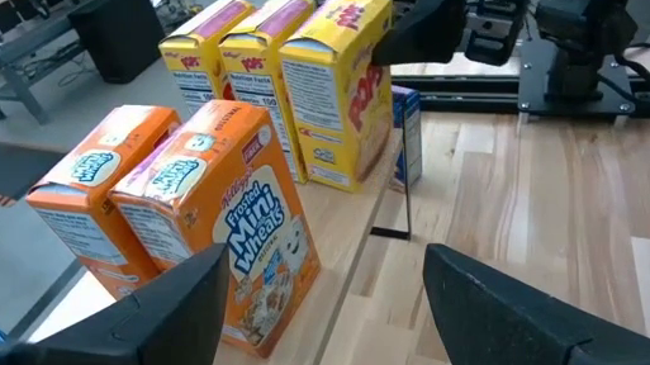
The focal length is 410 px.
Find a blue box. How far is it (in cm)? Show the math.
Position in the image: (407, 95)
Edges: (405, 184), (407, 89)
Size in pixels = sqrt((407 - 405)^2 + (184 - 89)^2) = 95 px
Physical size: about 11.1 cm
Distance = focal length * physical size / size in pixels = 410 * 11.1 / 95 = 47.9 cm
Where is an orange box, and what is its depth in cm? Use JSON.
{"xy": [74, 207], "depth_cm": 17.3}
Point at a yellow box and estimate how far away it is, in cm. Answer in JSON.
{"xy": [255, 38], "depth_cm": 26.0}
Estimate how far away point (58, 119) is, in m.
2.998
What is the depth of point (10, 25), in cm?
313.3
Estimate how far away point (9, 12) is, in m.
3.085
